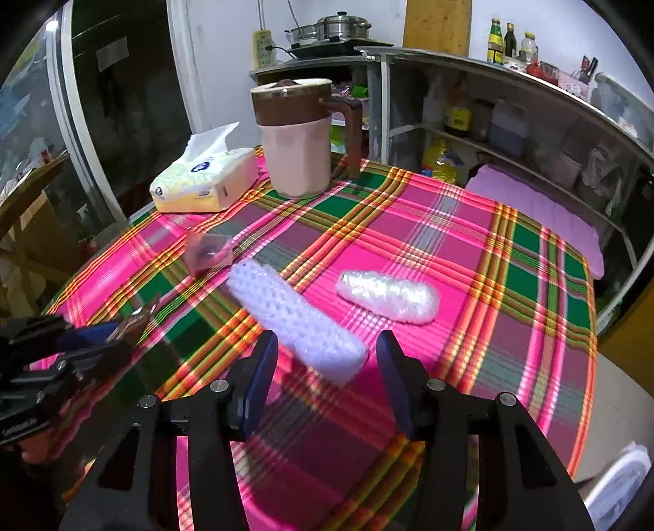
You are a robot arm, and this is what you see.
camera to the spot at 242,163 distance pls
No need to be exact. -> Approx. 11 in
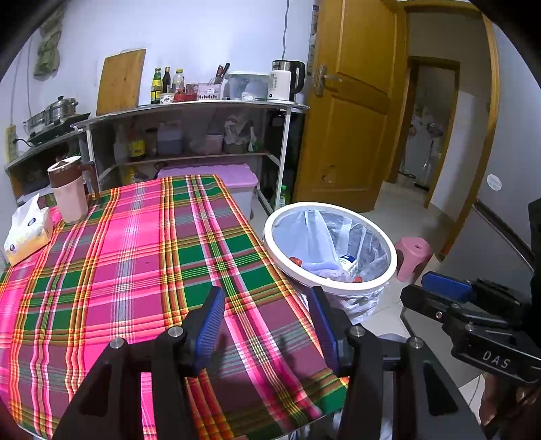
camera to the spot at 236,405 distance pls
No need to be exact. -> Approx. 5 in
